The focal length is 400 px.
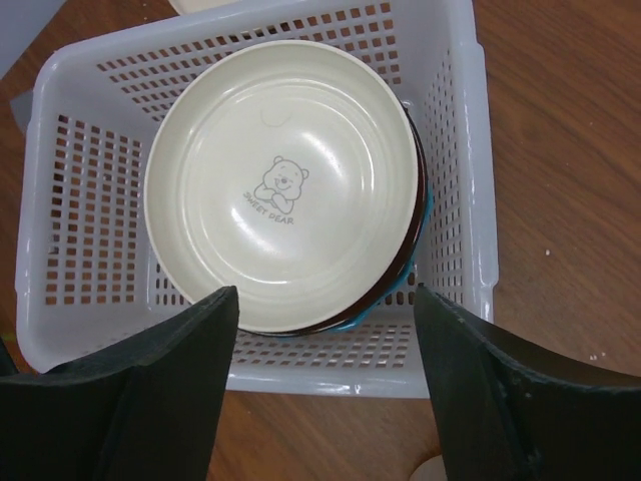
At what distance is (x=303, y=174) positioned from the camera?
0.917 feet

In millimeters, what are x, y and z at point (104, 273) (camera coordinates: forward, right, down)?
(360, -206, 24)

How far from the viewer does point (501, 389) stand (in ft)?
0.243

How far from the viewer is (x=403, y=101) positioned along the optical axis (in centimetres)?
34.4

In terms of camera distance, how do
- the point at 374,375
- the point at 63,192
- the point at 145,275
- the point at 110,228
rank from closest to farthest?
1. the point at 374,375
2. the point at 63,192
3. the point at 110,228
4. the point at 145,275

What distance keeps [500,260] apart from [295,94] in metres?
0.202

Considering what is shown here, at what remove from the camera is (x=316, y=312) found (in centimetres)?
25.4

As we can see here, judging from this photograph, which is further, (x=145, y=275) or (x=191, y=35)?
(x=145, y=275)

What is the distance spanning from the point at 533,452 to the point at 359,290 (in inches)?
7.11

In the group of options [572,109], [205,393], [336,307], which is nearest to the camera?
[205,393]

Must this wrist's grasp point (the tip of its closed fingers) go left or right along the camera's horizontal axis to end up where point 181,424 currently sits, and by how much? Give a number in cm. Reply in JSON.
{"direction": "left", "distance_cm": 3.4}

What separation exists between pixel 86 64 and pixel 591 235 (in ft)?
1.401

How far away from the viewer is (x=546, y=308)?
29.9cm

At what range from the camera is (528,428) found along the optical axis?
64mm

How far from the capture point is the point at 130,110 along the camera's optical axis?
1.230 ft

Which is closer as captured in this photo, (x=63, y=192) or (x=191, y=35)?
(x=191, y=35)

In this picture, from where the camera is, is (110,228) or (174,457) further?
(110,228)

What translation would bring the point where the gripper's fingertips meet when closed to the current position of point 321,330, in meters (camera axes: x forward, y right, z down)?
(0.110, -0.004, 0.037)

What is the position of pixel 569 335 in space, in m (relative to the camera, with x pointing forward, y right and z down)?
(0.293, 0.181, 0.066)

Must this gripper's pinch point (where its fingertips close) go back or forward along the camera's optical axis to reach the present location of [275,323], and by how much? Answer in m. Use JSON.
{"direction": "forward", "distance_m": 0.109}

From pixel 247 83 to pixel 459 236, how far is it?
0.616ft

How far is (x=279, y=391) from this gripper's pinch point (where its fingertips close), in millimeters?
120

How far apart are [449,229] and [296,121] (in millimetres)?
131

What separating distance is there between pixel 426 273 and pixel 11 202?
1.599 feet

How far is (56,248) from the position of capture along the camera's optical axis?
0.327 meters

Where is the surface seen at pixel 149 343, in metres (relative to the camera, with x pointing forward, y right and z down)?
(0.090, -0.041, 0.022)

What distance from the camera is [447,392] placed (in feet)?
0.354
